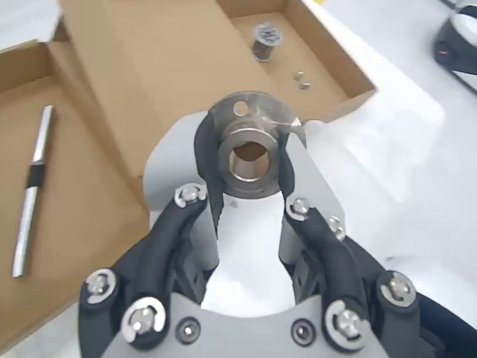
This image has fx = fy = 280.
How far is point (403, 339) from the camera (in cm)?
6.1
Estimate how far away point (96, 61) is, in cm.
33.6
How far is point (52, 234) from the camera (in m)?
0.347
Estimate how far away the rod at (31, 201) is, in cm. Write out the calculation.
Actual span ≈ 23.3 cm
Edges: (18, 278), (48, 105)
Span in pixels = √((48 − 18)² + (278 − 105)²) = 176 px
Depth = focal length × actual span ÷ span in pixels = 280 × 23.3 ÷ 176 = 37.1 cm
